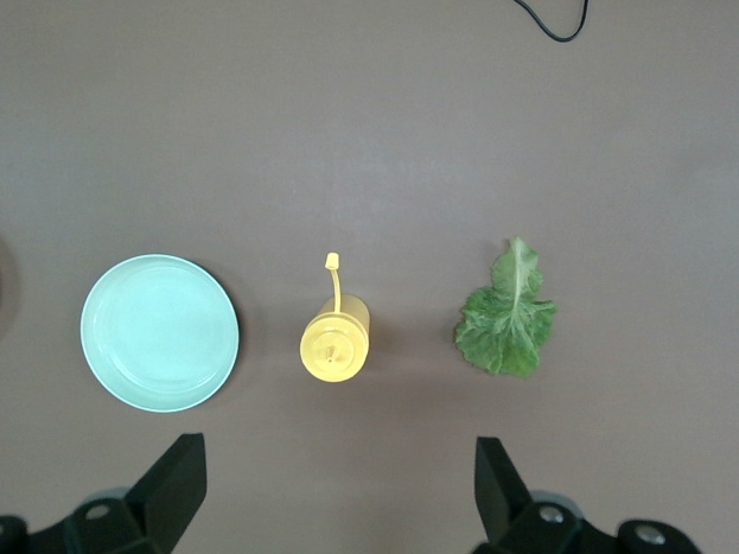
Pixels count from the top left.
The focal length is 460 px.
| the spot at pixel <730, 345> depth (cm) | 56 |
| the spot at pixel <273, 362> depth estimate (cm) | 59 |
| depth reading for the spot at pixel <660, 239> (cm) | 56 |
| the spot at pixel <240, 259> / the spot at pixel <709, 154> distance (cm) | 59 |
